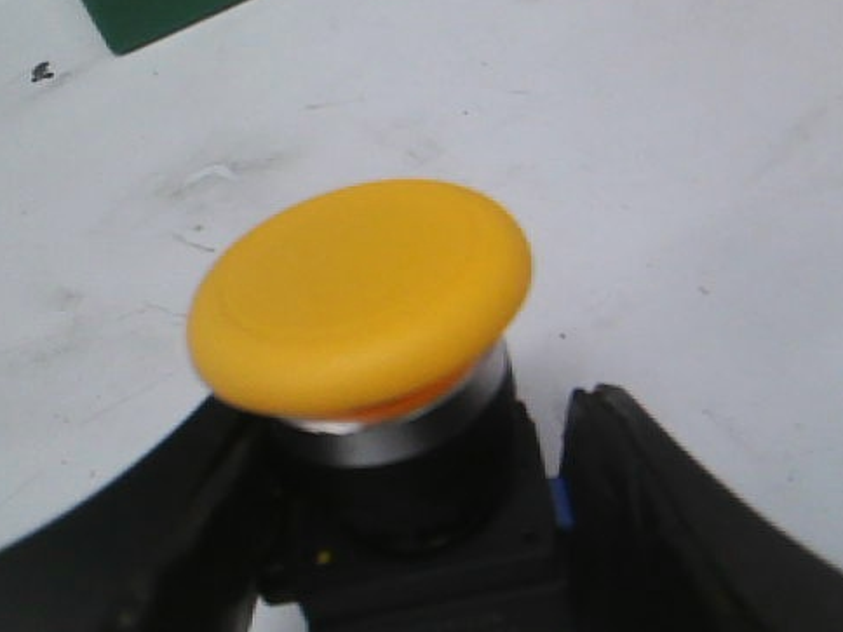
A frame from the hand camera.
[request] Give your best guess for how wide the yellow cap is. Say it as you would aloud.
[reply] Four centimetres
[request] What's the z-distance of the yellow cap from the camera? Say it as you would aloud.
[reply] Ten centimetres
